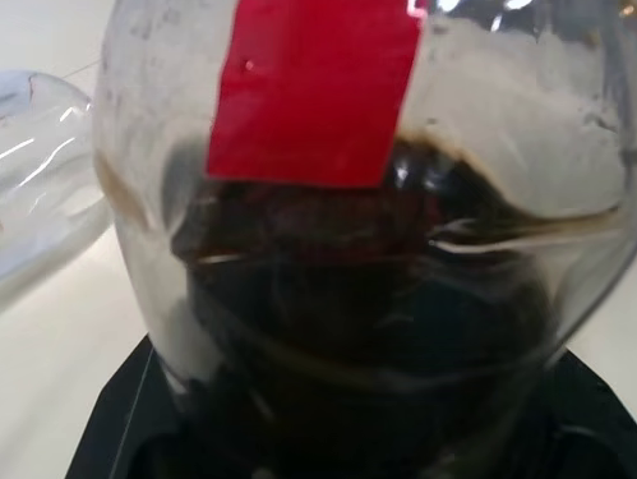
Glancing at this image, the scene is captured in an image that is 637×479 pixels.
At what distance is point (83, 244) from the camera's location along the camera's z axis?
0.206 metres

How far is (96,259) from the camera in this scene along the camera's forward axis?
20.0 cm

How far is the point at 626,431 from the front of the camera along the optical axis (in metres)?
0.068

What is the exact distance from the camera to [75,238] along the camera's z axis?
20.8cm

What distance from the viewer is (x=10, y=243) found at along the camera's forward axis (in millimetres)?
180

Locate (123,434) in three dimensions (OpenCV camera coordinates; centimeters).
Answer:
(-2.4, 2.5, 6.2)

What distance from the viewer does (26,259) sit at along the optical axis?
185mm

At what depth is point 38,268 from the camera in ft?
0.639

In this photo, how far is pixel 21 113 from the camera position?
0.188 meters

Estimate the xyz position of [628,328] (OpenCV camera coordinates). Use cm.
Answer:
(11.4, 3.3, 19.2)

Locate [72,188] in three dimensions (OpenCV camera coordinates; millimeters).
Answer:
(-100, -21, 200)

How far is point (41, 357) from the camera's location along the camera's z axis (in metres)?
0.162

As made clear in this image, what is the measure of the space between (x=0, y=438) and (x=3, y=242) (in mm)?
73

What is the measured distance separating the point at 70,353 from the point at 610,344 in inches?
7.41
